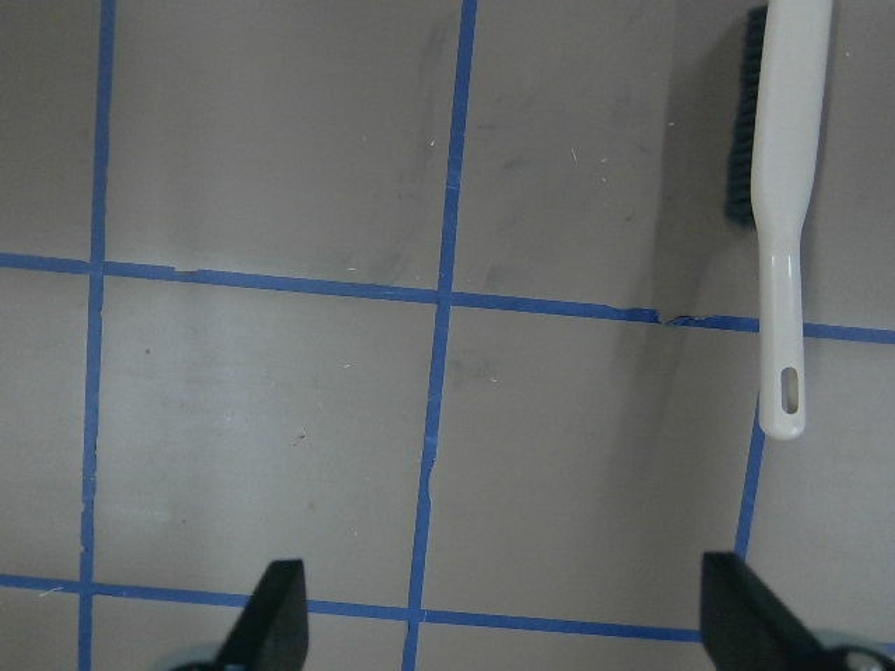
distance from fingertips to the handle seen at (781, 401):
28.5 cm
